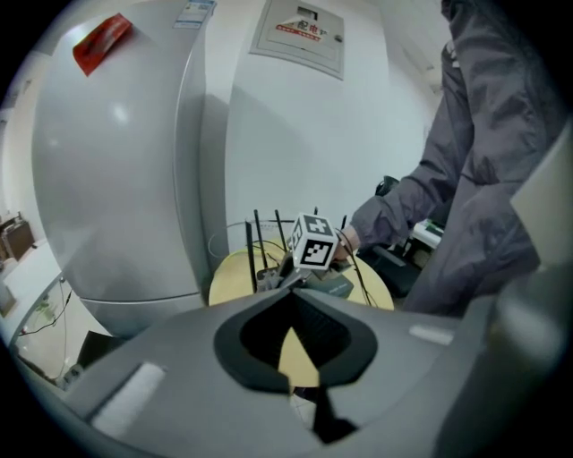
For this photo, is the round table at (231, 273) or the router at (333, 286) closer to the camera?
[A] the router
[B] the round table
[A] the router
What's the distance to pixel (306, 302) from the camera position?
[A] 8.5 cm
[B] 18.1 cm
[A] 8.5 cm
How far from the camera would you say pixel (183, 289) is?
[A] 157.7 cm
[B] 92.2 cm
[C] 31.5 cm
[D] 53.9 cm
[C] 31.5 cm
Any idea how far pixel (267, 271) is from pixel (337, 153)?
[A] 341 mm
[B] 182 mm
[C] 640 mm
[C] 640 mm
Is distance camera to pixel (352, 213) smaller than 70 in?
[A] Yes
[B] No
[A] Yes
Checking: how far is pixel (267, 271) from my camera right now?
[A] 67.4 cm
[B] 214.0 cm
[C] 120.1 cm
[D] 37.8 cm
[D] 37.8 cm
